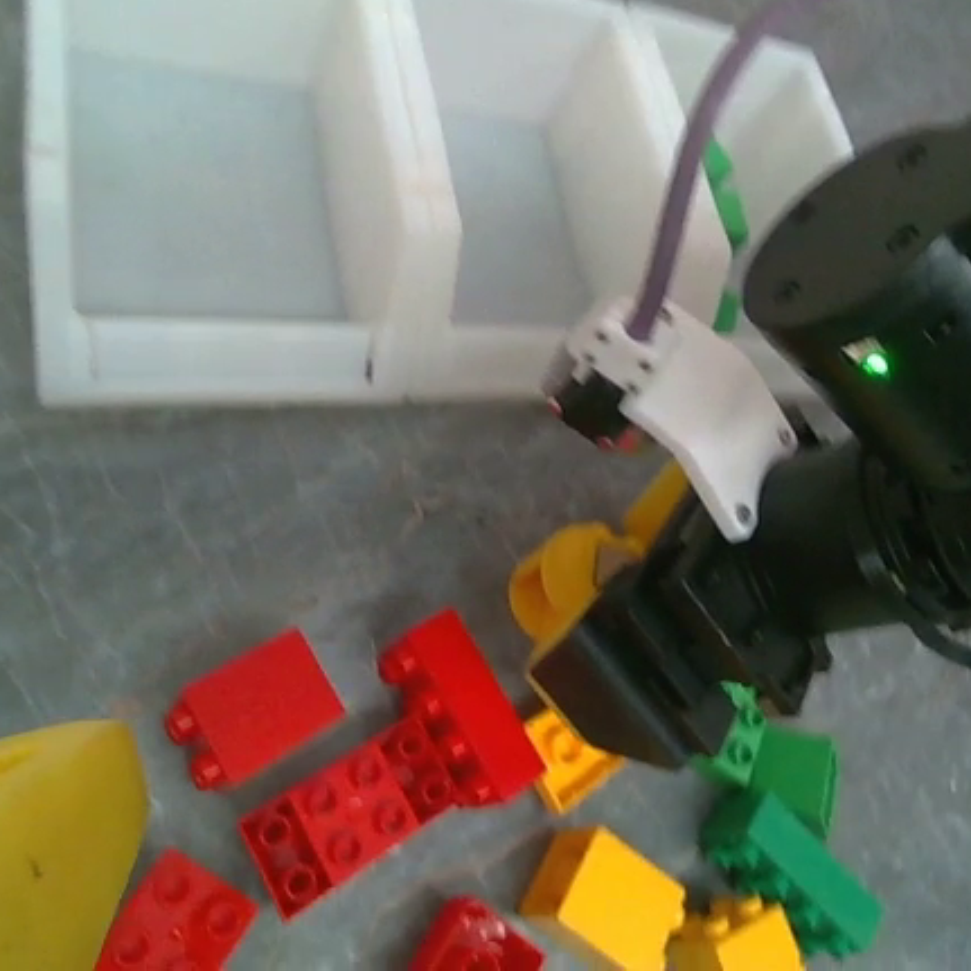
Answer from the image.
- To drag a cursor across this photo from the red lego at (266,701) to the green lego at (758,841), which way would you move the mouse, right or left?
(a) right (b) left
- (a)
- Suppose the robot is aiming for the green lego at (758,841) but is positioned above the red lego at (266,701) by mistake. To fix this, should it move left or right?
(a) left (b) right
- (b)
